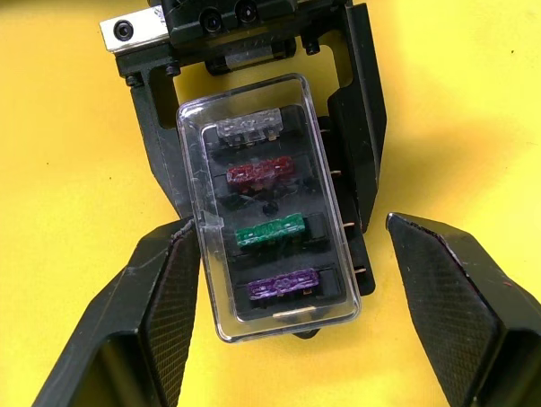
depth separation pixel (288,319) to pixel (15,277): 2.6 cm
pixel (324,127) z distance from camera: 11.8 cm
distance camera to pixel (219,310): 9.8 cm
